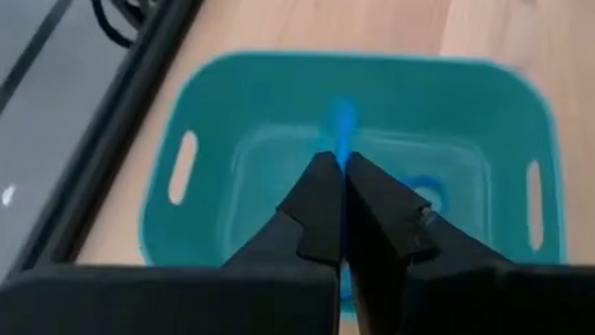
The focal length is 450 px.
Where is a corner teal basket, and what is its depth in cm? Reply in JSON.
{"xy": [455, 125], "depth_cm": 21.2}
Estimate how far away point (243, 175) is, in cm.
23.5
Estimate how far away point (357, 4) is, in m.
0.278
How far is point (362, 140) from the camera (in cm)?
23.1
